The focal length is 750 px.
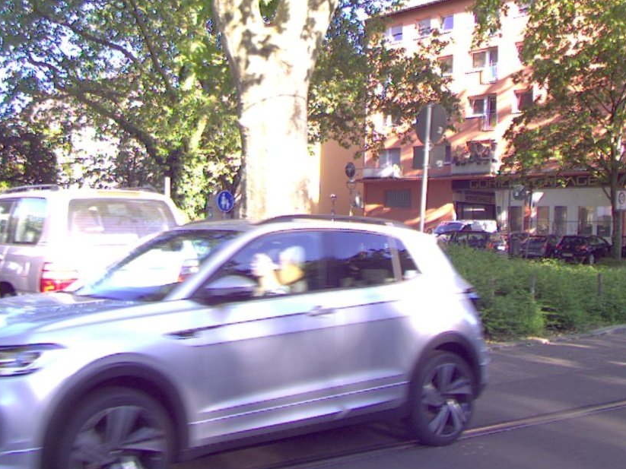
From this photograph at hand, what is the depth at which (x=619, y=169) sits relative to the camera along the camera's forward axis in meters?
36.3

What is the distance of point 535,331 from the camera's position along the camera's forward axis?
11931 mm

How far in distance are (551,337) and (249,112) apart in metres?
5.51

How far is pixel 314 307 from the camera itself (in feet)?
15.1

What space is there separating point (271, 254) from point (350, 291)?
0.59 metres

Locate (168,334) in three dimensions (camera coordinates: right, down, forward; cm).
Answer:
(-77, 51, 394)

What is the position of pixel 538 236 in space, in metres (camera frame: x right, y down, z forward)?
(11.29, 0.11, 39.18)

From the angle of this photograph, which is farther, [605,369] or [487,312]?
[605,369]

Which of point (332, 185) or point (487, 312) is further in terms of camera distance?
point (332, 185)

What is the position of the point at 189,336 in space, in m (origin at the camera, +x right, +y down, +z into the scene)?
(-0.68, 0.54, 4.06)

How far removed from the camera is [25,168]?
46.1 m

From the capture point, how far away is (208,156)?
4046cm

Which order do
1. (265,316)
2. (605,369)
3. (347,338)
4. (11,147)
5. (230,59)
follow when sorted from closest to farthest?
(265,316) → (347,338) → (605,369) → (230,59) → (11,147)

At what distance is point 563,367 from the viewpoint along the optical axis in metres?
8.64

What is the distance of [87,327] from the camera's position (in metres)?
3.95

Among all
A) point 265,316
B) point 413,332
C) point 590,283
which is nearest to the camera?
point 265,316

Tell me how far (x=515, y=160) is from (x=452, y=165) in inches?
423

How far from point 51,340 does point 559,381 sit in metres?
5.50

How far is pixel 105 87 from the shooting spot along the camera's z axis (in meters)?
40.3

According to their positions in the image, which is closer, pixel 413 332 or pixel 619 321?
pixel 413 332

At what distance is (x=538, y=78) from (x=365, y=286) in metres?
37.9

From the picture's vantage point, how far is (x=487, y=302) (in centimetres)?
586

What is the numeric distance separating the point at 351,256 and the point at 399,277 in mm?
753
